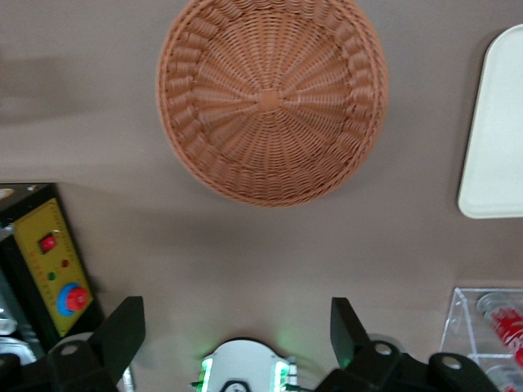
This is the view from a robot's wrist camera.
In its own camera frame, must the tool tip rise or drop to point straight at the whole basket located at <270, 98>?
up

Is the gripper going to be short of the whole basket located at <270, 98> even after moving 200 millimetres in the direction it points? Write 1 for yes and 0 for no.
1

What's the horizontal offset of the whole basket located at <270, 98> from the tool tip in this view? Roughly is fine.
23 millimetres right

